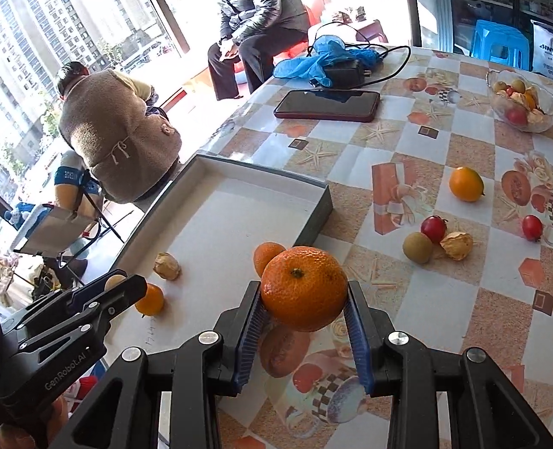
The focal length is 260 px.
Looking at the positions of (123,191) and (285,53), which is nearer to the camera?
(123,191)

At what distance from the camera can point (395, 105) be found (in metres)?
0.328

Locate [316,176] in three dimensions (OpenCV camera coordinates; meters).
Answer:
(0.046, -0.056, 0.302)

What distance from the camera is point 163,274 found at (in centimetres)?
27.4

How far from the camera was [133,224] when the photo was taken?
4.275 ft

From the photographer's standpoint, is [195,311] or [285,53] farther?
[285,53]

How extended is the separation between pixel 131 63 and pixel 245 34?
1.396 m

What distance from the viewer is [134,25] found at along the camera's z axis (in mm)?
1552

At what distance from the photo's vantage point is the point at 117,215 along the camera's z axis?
4.725 ft

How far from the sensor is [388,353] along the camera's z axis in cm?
7.0

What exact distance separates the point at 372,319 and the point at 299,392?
0.141m

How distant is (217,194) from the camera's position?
34.0 cm

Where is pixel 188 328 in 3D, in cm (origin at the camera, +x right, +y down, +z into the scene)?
(-9.2, 10.5, 24.4)

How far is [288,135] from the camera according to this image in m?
0.365

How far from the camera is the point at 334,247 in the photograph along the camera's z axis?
0.803ft

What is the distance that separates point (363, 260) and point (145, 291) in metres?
0.185

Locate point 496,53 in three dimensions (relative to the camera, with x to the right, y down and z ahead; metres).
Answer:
(1.032, -0.843, 0.723)

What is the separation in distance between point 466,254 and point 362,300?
14.9 cm

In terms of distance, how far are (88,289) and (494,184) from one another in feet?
1.313

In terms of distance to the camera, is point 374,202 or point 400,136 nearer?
point 374,202

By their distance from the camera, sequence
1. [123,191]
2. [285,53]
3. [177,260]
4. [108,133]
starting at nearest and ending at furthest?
[177,260], [108,133], [123,191], [285,53]

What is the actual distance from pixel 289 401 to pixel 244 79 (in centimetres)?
195.8

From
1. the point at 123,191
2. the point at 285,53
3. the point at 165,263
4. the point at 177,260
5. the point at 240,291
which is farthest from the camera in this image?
the point at 285,53
